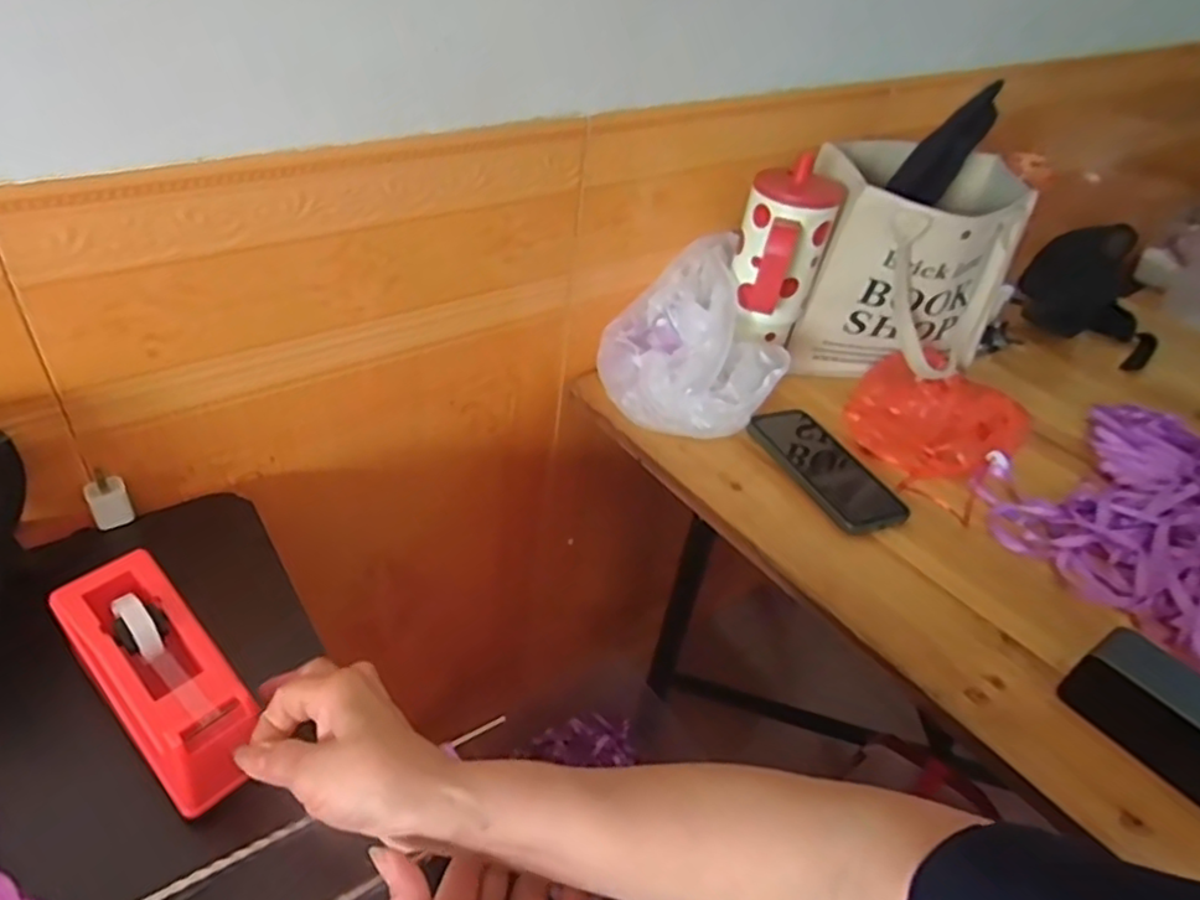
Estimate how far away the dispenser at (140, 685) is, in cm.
43.2
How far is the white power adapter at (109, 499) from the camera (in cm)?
56.9
